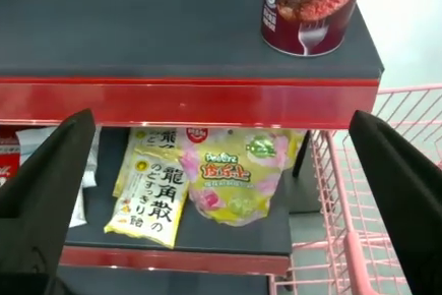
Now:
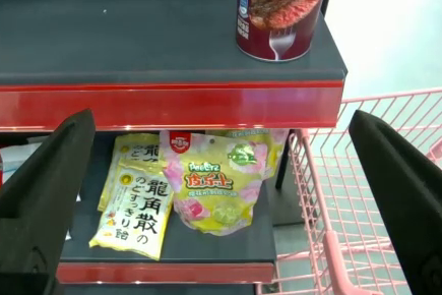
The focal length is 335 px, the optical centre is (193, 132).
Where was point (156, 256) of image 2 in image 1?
[170, 244]
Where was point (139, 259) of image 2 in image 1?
[153, 247]
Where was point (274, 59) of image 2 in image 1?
[303, 54]
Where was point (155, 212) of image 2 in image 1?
[171, 200]
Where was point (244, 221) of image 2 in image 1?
[260, 212]
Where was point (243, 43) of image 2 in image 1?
[269, 35]
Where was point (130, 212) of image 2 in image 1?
[145, 199]
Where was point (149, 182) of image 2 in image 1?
[165, 169]
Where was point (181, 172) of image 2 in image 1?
[197, 162]
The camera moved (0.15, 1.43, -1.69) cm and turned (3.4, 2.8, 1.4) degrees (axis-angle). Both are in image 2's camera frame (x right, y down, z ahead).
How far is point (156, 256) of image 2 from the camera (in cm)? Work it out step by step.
Match in image 1: (170, 244)
Lens distortion: small
Without the rotation = (170, 244) rotated by (-3.4, -2.8, -1.4) degrees = (156, 268)
Disparity in y = 268 - 256 = 12 px
Pixels from centre = 268 - 132 = 136 px
Depth = (focal length * move down - pixels from centre * move ahead) / disparity = (335 * 1.43 - 136 * (-1.69)) / 12 = (479.05 - (-229.84)) / 12 = 708.89 / 12 = 59.1 cm
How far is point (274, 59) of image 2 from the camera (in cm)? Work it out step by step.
Match in image 1: (303, 54)
Lens distortion: small
Without the rotation = (303, 54) rotated by (-3.4, -2.8, -1.4) degrees = (282, 73)
Disparity in y = 73 - 59 = 14 px
Pixels from centre = 73 - 132 = -59 px
Depth = (focal length * move down - pixels from centre * move ahead) / disparity = (335 * 1.43 - (-59) * (-1.69)) / 14 = (479.05 - 99.71) / 14 = 379.34 / 14 = 27.1 cm
